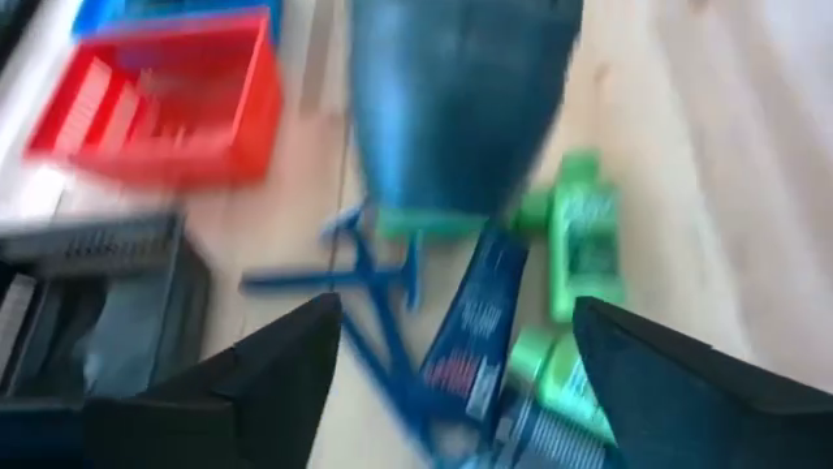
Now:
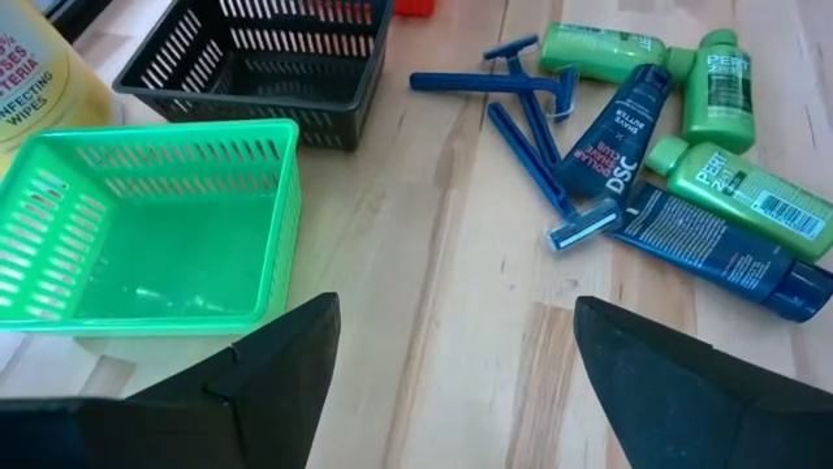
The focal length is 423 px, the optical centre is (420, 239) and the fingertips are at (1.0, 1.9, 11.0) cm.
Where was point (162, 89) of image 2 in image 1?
out of view
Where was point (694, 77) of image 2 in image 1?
[552, 231]
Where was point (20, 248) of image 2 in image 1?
out of view
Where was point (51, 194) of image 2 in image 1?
out of view
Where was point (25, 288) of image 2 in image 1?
out of view
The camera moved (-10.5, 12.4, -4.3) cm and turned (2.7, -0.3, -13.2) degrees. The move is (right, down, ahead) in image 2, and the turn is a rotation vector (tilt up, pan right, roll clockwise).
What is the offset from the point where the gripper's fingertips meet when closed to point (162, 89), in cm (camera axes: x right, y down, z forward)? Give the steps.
Match in image 1: out of view, so can't triangulate
Estimated depth: about 25.4 cm
Right of the camera: about -15.7 cm
Down from the camera: about -9.1 cm
Offset = (right, down, depth) - fingertips = (-15.7, -9.1, 25.4) - (1.0, 1.9, 11.0) = (-16.7, -11.0, 14.4) cm
Between the fingers? no
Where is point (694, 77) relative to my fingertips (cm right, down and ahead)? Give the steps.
Match in image 1: (552, 231)
Lens distortion: small
Without the rotation = (552, 231) rotated by (-2.7, 0.3, 13.2) degrees = (551, 281)
Parallax in y = 281 - 77 = 204 px
Pixels from centre = 281 - 239 = 42 px
Depth = (focal length * move down - pixels from centre * move ahead) / parallax = (423 * 12.4 - 42 * (-4.3)) / 204 = (5245.2 - (-180.6)) / 204 = 5425.8 / 204 = 26.6 cm
Right of the camera: about 17.5 cm
Down from the camera: about -10.3 cm
Offset = (right, down, depth) - fingertips = (17.5, -10.3, 26.6) - (1.0, 1.9, 11.0) = (16.5, -12.2, 15.6) cm
Between the fingers? no
